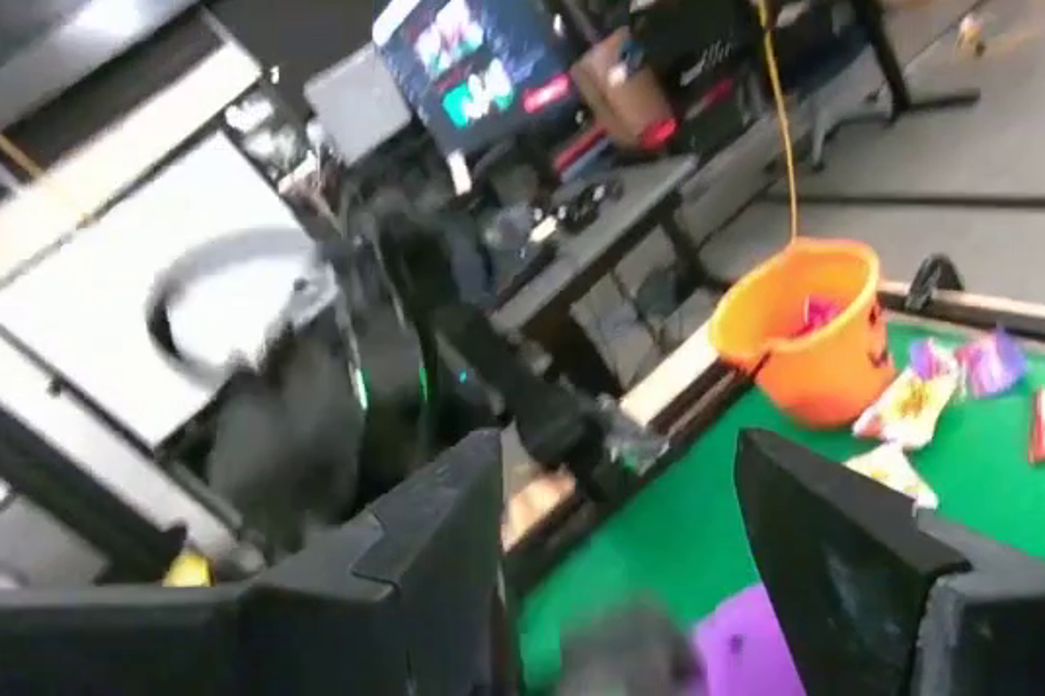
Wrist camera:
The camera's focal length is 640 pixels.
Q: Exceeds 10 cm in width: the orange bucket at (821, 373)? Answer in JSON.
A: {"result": true}
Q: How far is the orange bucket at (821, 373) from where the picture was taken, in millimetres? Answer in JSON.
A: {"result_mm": 575}
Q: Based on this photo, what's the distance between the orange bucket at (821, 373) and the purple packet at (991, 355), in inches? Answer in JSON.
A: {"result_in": 6.2}
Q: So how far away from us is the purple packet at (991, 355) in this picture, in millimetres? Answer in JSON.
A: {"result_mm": 574}
